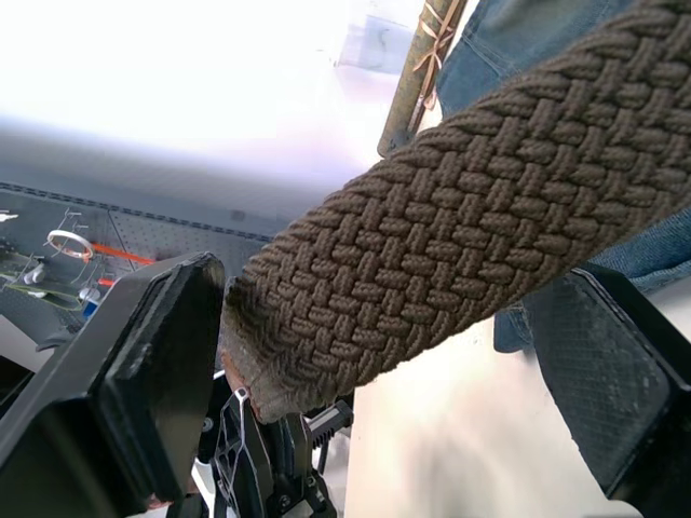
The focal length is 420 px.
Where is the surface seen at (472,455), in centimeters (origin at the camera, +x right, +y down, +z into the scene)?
(9.1, 14.3, 29.4)

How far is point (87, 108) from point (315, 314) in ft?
2.960

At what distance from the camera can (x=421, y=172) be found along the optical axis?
70 millimetres

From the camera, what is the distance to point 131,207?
85.8cm

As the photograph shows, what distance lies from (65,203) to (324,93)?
56.3cm

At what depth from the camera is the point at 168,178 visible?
89.9 cm

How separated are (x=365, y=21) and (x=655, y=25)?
0.615 metres

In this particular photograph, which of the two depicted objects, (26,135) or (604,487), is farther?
(26,135)

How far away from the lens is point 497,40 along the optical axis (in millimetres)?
361

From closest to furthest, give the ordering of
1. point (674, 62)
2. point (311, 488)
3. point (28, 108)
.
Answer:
point (674, 62) < point (311, 488) < point (28, 108)

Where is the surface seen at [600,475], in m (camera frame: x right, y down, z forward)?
(0.043, 0.037, 0.070)

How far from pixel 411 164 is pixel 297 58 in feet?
2.324

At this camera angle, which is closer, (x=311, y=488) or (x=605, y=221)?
(x=605, y=221)

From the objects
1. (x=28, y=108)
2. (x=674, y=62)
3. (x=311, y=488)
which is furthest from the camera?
(x=28, y=108)

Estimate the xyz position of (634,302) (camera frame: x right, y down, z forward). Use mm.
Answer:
(48, 8, 68)

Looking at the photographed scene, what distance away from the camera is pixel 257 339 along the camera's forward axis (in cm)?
8.6

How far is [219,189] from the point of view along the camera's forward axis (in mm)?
915

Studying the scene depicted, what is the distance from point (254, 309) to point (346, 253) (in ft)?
0.079

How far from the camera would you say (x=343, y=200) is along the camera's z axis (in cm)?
7.3

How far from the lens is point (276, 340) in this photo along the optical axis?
3.14 inches

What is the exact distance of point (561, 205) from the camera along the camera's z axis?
6.5cm
